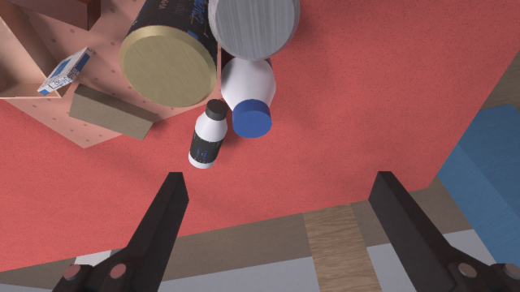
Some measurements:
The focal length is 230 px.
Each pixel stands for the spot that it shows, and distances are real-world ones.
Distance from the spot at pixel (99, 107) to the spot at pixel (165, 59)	209 millimetres
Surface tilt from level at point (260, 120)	0°
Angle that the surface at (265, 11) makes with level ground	0°
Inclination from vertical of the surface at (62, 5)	90°
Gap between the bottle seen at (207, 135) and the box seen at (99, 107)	57 millimetres
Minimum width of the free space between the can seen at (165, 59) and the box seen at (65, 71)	90 millimetres
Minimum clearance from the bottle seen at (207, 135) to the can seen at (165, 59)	77 millimetres
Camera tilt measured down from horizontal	39°
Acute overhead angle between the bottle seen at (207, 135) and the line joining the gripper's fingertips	69°
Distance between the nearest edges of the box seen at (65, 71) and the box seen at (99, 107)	25 millimetres
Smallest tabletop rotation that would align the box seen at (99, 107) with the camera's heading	47°
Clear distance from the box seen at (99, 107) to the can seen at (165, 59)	127 millimetres
